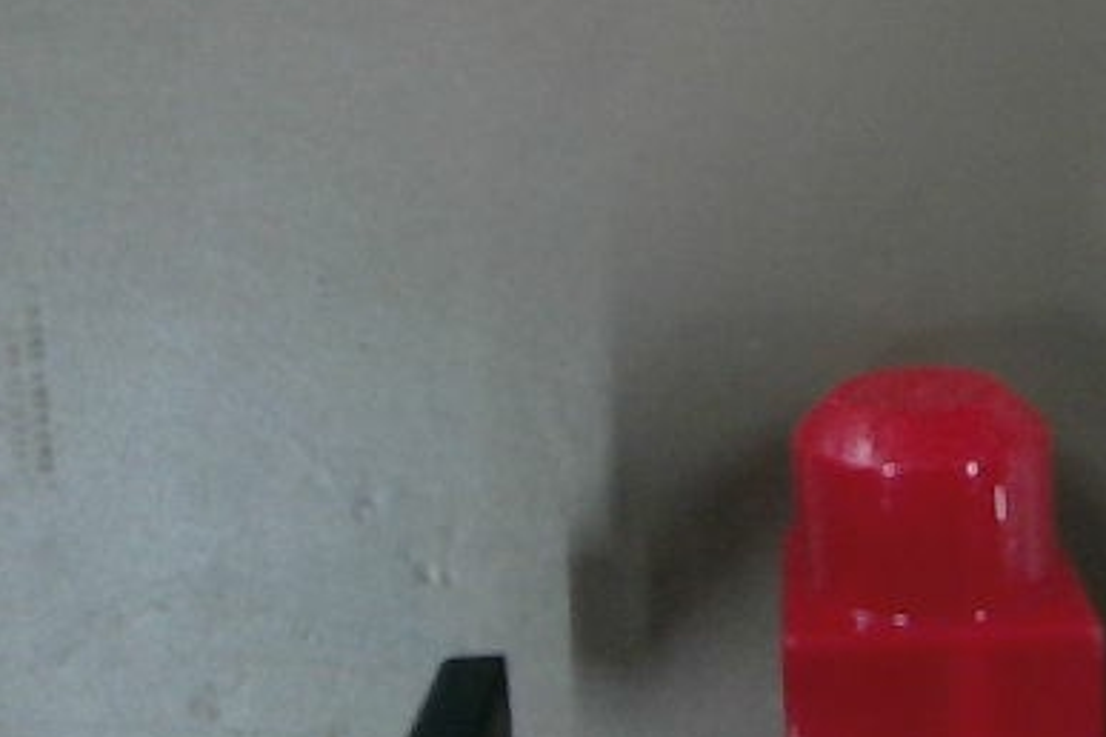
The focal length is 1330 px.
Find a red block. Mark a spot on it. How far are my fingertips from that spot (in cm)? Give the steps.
Where the fingertips would meet: at (823, 706), depth ~ 16.0 cm
Red block: at (944, 655), depth ~ 12.7 cm
Forward = object depth - fingertip depth = 12.7 - 16.0 = -3.3 cm
Right of the fingertips ~ 0.9 cm
Down from the fingertips ~ -1.7 cm
Distance = sqrt(forward**2 + right**2 + down**2) = sqrt((-3.3)**2 + 0.9**2 + (-1.7)**2) = 3.8 cm
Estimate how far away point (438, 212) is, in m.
0.156
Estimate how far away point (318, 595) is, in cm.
16.3
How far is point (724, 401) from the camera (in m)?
0.157
